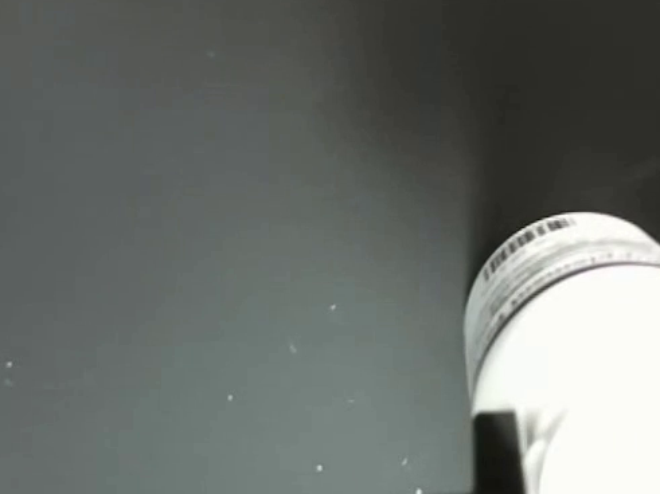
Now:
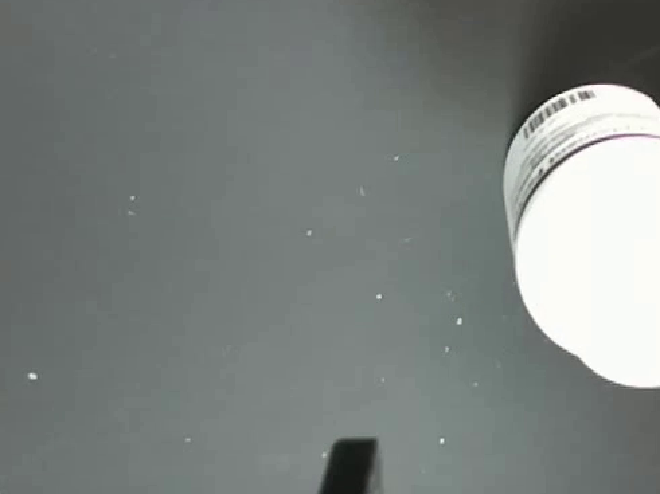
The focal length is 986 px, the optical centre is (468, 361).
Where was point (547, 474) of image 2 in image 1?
out of view
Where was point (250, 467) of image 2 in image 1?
out of view
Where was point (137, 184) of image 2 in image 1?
[14, 348]
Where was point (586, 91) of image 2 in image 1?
[561, 225]
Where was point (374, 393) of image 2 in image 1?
out of view
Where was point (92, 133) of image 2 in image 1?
out of view
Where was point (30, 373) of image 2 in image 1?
out of view
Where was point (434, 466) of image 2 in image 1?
out of view
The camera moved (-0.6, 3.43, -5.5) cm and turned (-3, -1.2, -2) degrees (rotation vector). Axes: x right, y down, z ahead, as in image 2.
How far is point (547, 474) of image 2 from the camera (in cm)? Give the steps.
Match in image 1: out of view, so can't triangulate
Estimated depth ≈ 35.1 cm
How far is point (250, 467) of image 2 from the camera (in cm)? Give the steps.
Match in image 1: out of view, so can't triangulate
Estimated depth ≈ 34.7 cm
